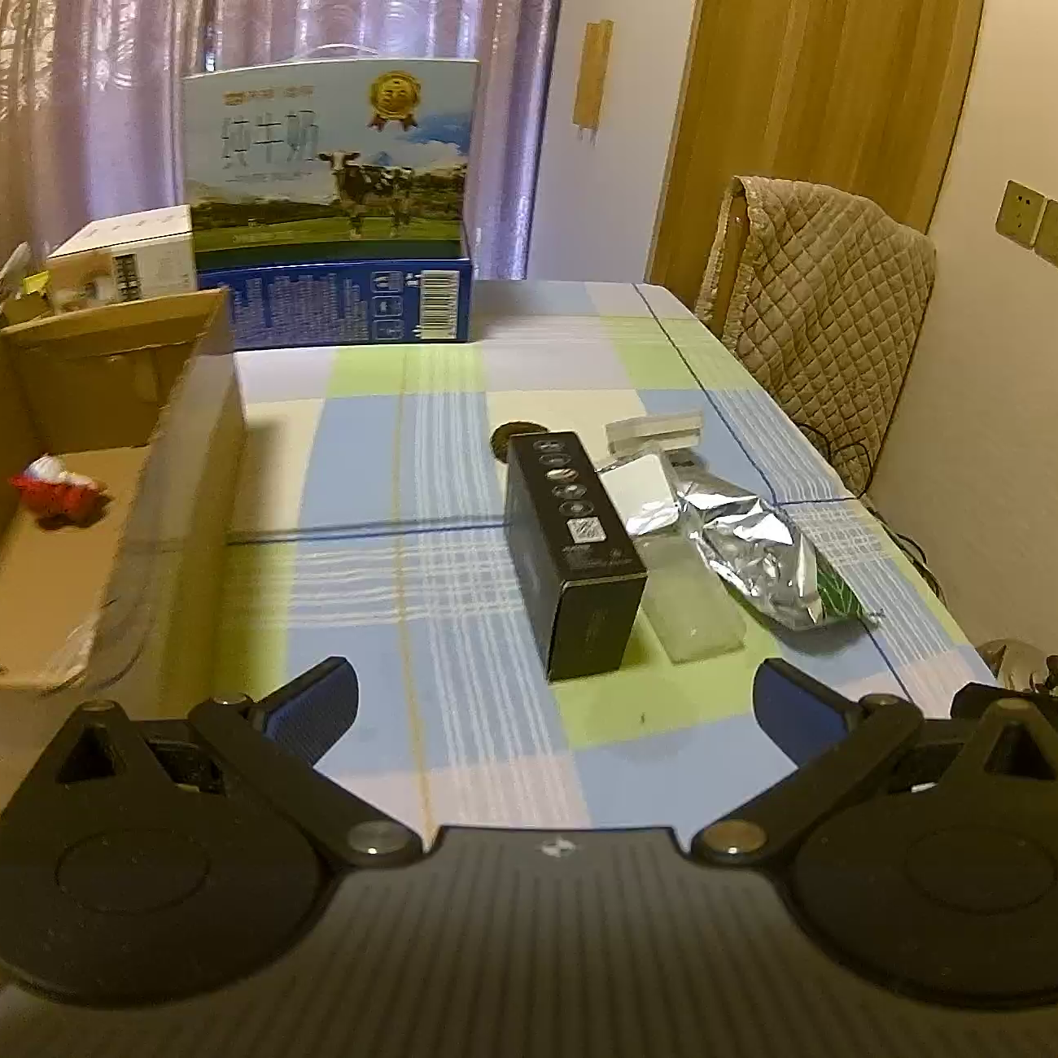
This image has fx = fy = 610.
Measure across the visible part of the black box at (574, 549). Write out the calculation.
Actual size ≈ 14.4 cm
Edge pixels: (542, 434), (608, 671)
Apparent size = sqrt((608 - 542)^2 + (671 - 434)^2) = 246 px
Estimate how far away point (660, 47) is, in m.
0.669
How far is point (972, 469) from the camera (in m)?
0.821
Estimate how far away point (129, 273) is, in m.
0.467
